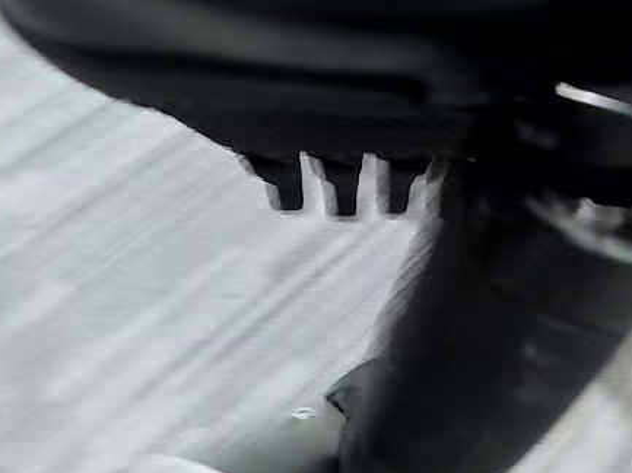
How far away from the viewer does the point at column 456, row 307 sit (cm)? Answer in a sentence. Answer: The z-distance from the camera to the point at column 456, row 307 is 6.6 centimeters.
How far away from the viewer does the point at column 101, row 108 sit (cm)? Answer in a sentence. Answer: From the lens, the point at column 101, row 108 is about 86.9 centimeters away.
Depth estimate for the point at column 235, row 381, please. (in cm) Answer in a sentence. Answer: The camera sees the point at column 235, row 381 at a depth of 62.3 centimeters.
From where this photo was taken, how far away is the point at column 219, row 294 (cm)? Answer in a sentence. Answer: Seen from the camera, the point at column 219, row 294 lies at a depth of 68.5 centimeters.
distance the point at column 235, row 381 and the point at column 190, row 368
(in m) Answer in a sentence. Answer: Measured point to point, the point at column 235, row 381 and the point at column 190, row 368 are 0.068 meters apart.
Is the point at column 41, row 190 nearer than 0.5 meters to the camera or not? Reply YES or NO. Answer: NO
